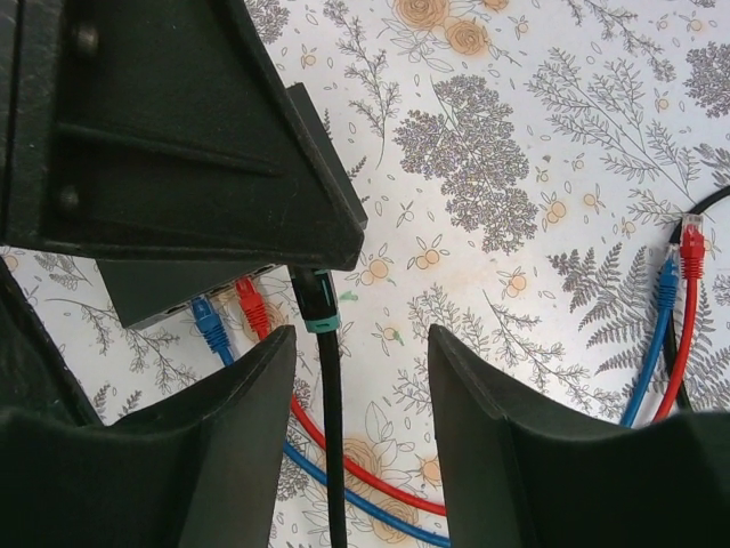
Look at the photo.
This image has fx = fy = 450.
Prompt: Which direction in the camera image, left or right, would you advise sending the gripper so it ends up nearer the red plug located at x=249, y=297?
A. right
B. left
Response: B

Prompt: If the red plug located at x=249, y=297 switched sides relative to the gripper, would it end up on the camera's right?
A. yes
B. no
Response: A

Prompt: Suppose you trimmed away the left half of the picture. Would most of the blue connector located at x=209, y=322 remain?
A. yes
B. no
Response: B

